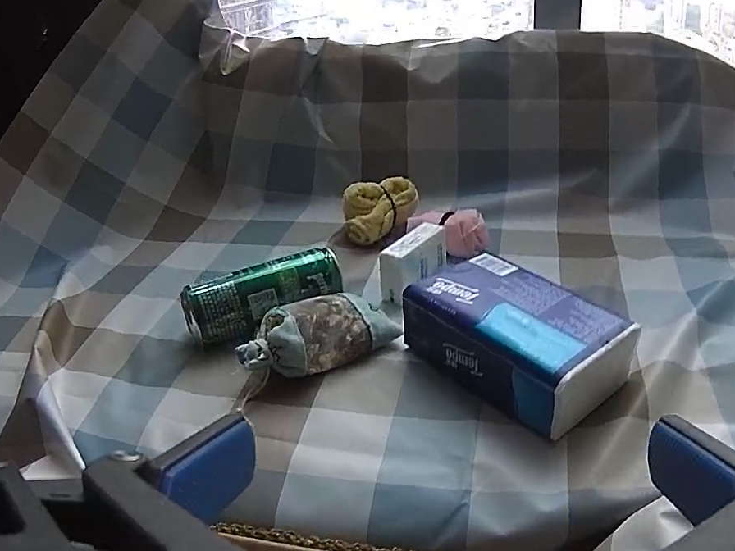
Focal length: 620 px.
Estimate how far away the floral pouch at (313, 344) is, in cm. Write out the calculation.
Actual size ≈ 6.3 cm
Opposite edges: (297, 301), (324, 373)
Size in the image = sqrt((324 - 297)^2 + (373 - 301)^2) = 77 px
Distance from the camera = focal length * actual size / size in the image = 620 * 6.3 / 77 = 50.7 cm
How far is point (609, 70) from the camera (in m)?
0.744
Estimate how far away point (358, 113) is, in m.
0.772
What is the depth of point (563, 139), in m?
0.756
